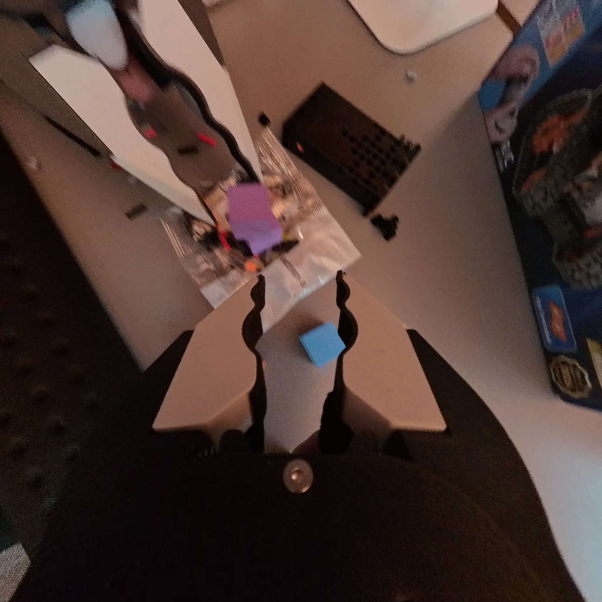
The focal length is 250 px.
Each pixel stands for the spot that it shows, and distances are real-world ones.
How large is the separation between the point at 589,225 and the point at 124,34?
1.029ft

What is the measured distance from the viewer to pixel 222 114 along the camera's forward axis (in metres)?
0.151

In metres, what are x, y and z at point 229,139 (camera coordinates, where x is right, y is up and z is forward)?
(-0.046, 0.103, 0.162)

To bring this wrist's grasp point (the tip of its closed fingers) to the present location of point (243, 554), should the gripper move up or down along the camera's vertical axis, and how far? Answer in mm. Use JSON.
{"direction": "down", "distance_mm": 55}

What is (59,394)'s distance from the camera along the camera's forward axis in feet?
0.531

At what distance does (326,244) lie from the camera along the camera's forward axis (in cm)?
21.6

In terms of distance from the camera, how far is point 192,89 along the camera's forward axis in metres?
0.145

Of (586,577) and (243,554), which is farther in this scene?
(586,577)

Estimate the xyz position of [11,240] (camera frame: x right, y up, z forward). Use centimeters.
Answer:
(-19.9, 4.2, 17.4)

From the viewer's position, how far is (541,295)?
0.220m

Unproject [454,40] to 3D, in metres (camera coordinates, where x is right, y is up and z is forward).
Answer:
(0.167, 0.282, 0.274)

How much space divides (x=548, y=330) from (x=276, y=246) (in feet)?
0.802

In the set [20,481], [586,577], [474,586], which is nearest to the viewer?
[474,586]

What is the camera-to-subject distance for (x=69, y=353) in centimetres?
16.7

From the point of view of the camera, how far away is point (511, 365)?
0.220m

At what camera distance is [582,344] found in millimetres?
192

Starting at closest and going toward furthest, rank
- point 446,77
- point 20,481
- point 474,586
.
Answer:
point 474,586 → point 20,481 → point 446,77

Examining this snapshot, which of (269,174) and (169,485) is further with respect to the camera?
(269,174)

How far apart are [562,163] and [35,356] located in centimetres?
39.7

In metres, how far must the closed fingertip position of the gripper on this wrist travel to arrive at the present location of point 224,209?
0.104

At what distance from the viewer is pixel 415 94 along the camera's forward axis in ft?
0.843

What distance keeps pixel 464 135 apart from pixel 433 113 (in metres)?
0.038

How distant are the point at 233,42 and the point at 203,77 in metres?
0.162

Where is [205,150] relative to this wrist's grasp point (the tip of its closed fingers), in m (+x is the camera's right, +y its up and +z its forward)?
(-0.085, 0.118, 0.070)

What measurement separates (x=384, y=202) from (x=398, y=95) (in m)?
0.120

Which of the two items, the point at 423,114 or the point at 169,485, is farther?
the point at 423,114

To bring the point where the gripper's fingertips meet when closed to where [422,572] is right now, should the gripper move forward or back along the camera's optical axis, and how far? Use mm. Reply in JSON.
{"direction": "back", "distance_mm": 114}
